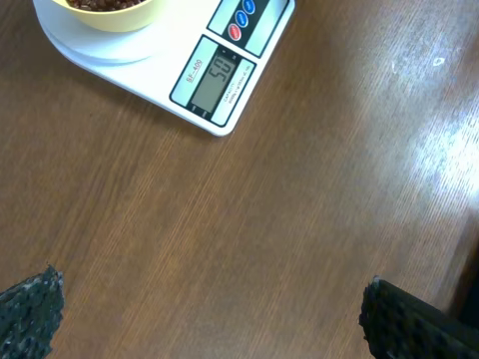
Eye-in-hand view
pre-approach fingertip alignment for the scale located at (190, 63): Left: 2.4 cm; up: 3.9 cm.
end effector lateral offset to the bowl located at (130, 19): Left: 6.5 cm.
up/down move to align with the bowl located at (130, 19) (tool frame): Up: 7.4 cm.
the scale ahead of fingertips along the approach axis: 23.1 cm.
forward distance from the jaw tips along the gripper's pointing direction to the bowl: 19.8 cm.
